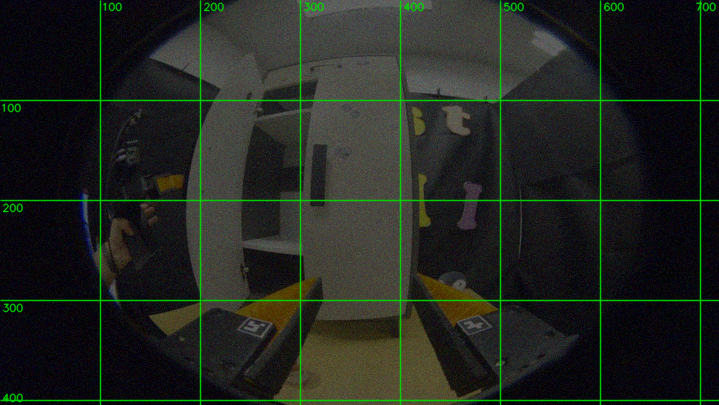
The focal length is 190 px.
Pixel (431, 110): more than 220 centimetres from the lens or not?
No
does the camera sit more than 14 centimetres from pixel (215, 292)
Yes
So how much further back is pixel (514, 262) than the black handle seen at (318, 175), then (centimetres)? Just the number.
40.8
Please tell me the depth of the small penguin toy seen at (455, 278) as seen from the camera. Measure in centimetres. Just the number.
48.5
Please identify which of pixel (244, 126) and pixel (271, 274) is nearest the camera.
pixel (244, 126)
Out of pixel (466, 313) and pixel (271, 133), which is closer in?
pixel (466, 313)
